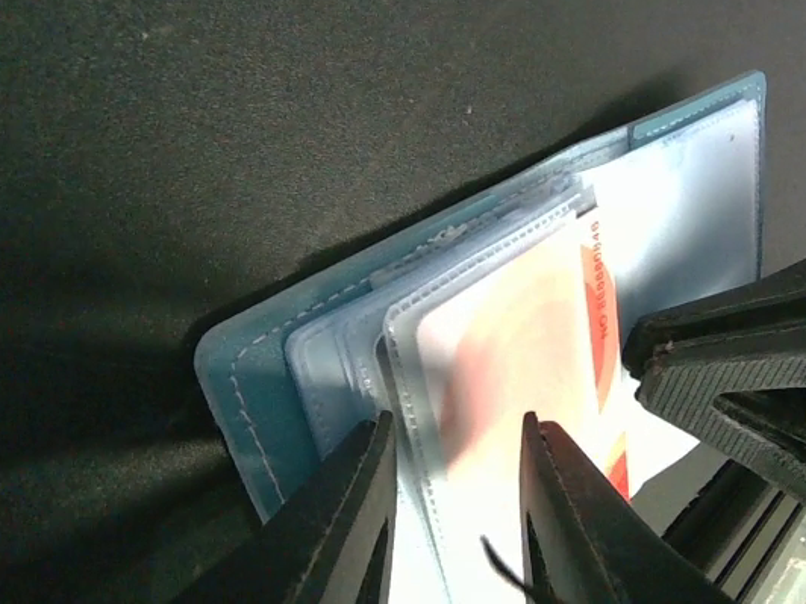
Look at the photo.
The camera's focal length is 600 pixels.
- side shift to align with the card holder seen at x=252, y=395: Left: 28 millimeters.
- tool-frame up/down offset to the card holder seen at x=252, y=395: Up: 17 millimeters.
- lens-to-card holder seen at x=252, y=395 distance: 82 millimeters.
